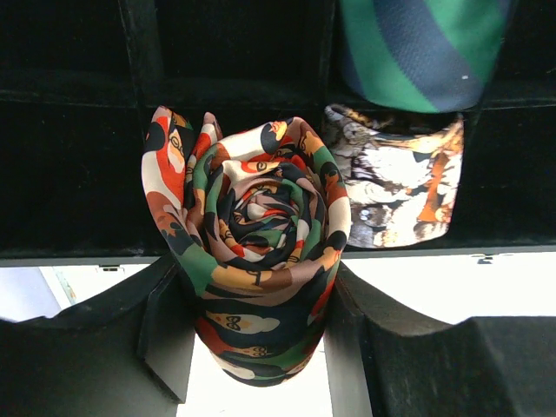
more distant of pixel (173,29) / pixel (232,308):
pixel (173,29)
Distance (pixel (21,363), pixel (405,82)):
16.1 centimetres
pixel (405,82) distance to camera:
15.2 centimetres
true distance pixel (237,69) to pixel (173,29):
4.1 centimetres
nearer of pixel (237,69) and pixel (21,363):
pixel (21,363)
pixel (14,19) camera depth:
18.3 centimetres
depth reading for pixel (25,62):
19.3 centimetres
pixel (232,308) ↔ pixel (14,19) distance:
20.5 centimetres
